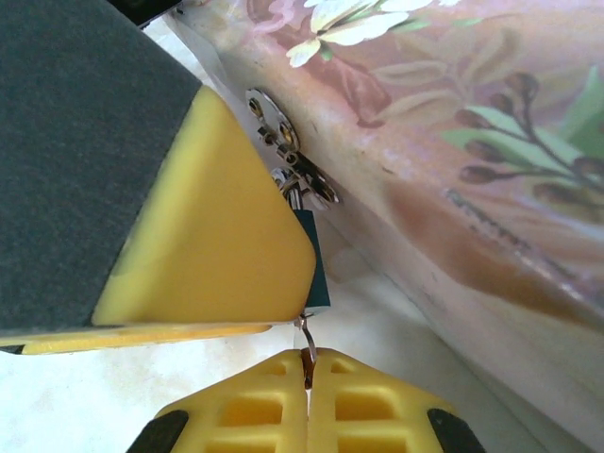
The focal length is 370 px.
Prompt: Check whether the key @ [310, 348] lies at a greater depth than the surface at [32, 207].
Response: yes

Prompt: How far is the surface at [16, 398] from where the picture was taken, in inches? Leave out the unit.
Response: 6.8

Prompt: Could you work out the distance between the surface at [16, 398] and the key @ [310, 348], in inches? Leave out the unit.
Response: 6.5

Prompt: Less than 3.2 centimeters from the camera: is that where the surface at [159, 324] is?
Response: no

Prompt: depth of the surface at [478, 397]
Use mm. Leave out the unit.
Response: 104

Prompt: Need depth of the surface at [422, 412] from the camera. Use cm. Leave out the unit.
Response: 6.3

